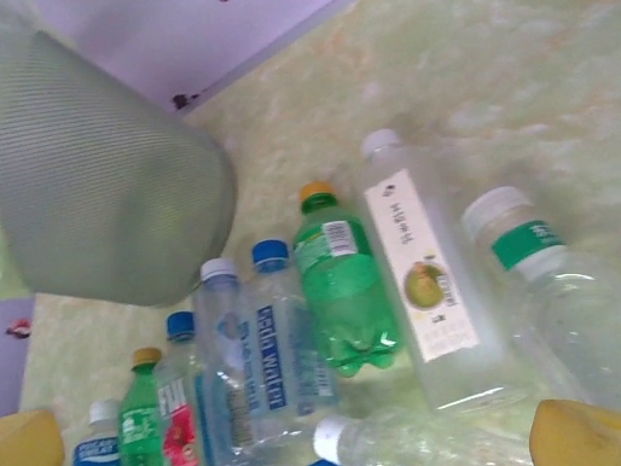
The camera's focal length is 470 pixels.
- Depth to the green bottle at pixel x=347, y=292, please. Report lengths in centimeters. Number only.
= 31.7
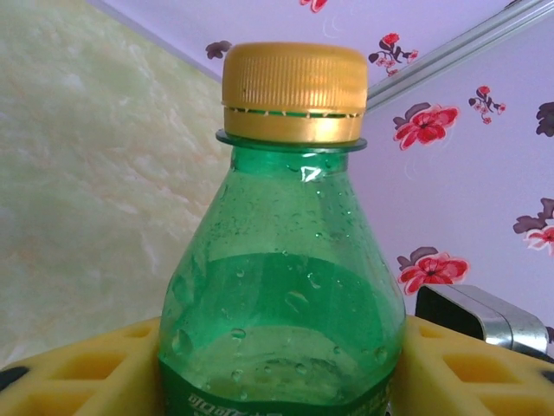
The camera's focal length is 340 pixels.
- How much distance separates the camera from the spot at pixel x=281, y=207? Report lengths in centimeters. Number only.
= 6.7
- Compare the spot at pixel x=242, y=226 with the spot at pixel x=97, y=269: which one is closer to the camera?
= spot at pixel x=242, y=226
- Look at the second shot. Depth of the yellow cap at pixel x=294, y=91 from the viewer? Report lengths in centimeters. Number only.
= 6.2
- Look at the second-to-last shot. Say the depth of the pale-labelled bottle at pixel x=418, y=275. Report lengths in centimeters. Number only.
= 28.7
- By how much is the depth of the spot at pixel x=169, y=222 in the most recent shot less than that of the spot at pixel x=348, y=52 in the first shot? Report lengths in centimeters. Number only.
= 11.8
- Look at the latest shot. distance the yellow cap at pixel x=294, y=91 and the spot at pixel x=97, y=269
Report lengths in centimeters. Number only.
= 26.3
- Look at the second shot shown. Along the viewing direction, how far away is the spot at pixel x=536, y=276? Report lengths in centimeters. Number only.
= 51.5
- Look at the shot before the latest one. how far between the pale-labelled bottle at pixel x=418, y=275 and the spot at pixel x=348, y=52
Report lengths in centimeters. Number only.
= 27.0
